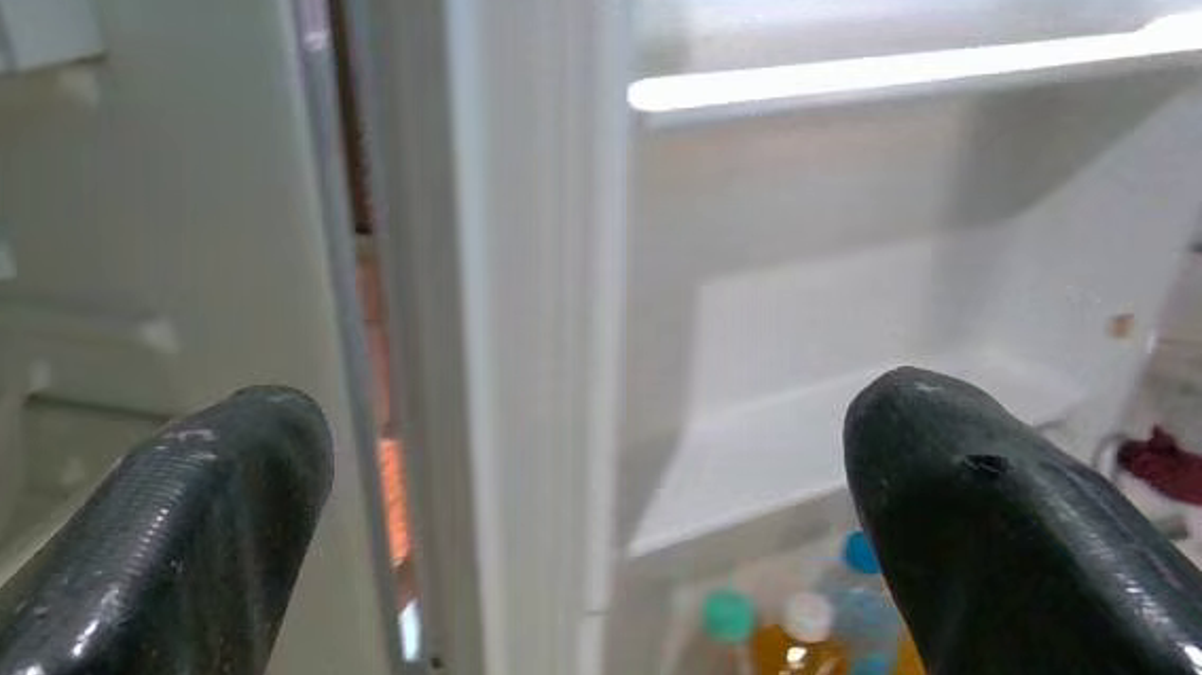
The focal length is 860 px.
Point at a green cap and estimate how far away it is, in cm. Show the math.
Location: (729, 614)
Endpoints: (729, 589), (729, 642)
Size in the image = 642 − 589 = 53 px
Actual size ≈ 3.1 cm
Distance = focal length × actual size ÷ size in the image = 860 × 3.1 ÷ 53 = 50.3 cm
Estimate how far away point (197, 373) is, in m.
0.404
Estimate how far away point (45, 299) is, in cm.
40.0
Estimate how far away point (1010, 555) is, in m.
0.070
